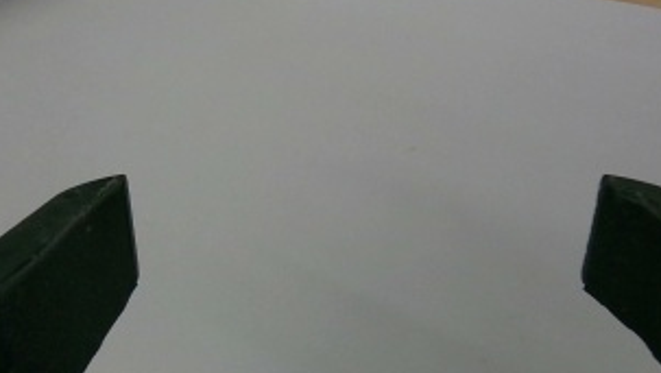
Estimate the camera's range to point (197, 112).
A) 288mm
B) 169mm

A) 288mm

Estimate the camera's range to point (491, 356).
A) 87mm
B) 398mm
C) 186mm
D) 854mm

C) 186mm

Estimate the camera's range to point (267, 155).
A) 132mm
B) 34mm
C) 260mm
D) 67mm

C) 260mm

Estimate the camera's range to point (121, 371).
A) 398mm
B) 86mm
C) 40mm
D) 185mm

D) 185mm

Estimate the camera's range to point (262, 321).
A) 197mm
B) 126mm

A) 197mm

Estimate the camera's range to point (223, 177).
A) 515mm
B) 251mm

B) 251mm

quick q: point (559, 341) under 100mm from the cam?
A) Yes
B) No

B) No

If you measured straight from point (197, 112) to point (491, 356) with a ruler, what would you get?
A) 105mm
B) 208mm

B) 208mm

